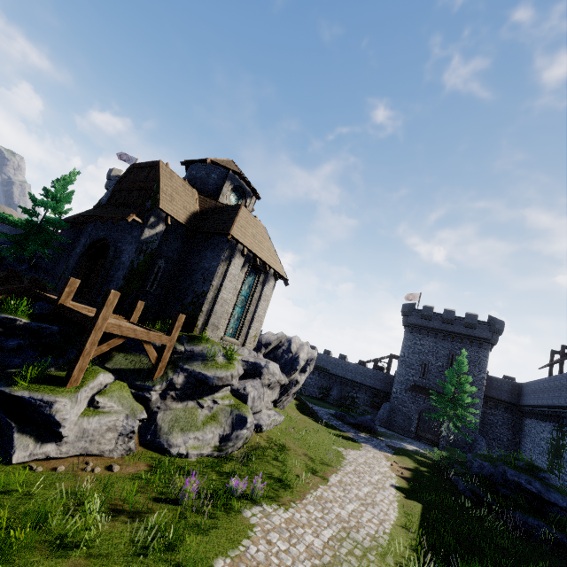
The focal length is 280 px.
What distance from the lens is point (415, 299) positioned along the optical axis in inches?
1841

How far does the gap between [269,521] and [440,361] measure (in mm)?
35403

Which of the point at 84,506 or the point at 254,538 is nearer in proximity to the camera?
the point at 84,506

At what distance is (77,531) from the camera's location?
5.88 meters

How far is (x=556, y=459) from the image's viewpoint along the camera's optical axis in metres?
22.4

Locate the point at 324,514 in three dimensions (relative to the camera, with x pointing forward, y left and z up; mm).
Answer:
(10125, -1471, -8242)

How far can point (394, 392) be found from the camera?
38188 millimetres

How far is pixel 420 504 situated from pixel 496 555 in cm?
368

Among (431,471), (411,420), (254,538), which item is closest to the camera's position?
(254,538)

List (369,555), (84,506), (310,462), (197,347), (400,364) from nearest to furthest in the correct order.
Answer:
(84,506)
(369,555)
(197,347)
(310,462)
(400,364)

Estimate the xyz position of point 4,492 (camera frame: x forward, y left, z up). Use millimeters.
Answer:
(6410, 6300, -4717)

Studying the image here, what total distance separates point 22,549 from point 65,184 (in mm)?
26050

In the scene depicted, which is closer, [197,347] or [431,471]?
[197,347]

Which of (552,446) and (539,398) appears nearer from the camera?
(552,446)

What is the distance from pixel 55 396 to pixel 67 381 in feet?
1.73

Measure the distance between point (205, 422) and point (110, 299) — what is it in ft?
20.8

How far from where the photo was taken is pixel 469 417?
27.3 meters

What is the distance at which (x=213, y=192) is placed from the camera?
20.0m

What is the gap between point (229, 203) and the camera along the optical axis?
21047 millimetres

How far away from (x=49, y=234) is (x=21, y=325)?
17160mm

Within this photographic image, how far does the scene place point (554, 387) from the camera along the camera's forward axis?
2392 centimetres

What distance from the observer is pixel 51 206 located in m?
22.3

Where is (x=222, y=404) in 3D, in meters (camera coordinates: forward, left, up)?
(12.84, 2.75, -5.48)
